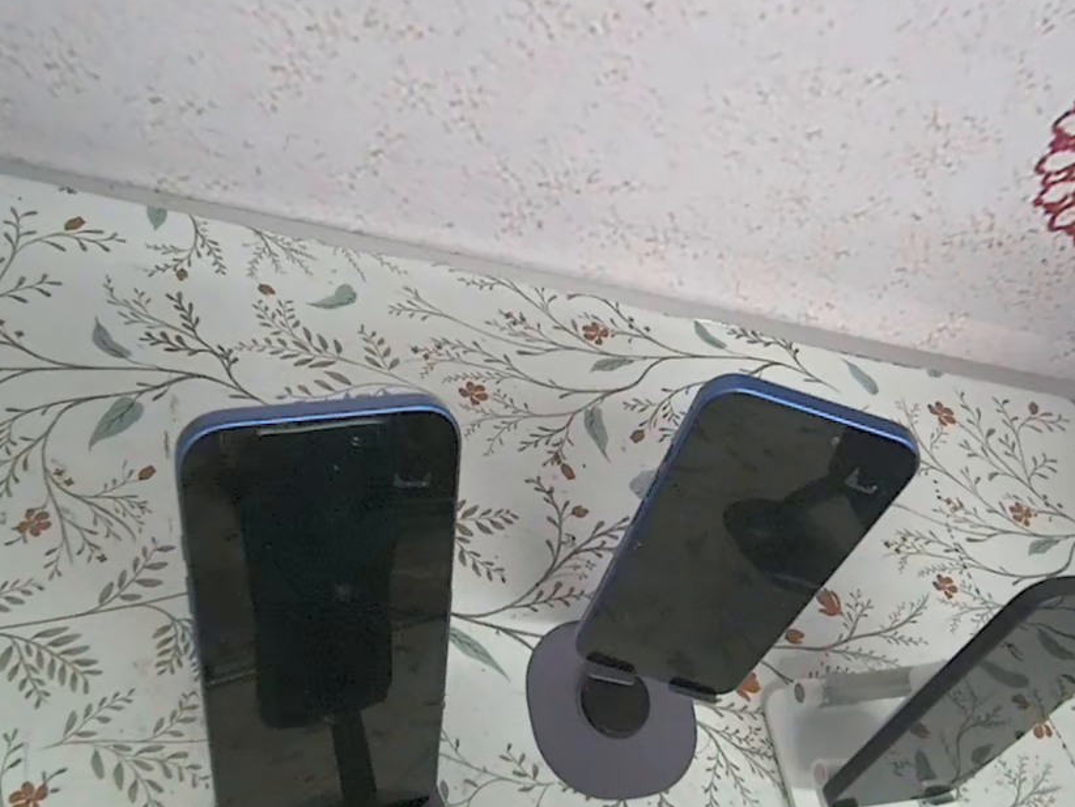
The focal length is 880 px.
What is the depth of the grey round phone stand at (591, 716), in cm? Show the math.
Actual size ≈ 8.3 cm
Endpoints: (527, 674), (680, 776)
Size in pixels = √((680 - 527)² + (776 - 674)²) = 184 px
Depth = focal length × actual size / size in pixels = 880 × 8.3 / 184 = 39.7 cm
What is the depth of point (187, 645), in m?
0.377
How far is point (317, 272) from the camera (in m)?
0.495
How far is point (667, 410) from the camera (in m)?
0.511
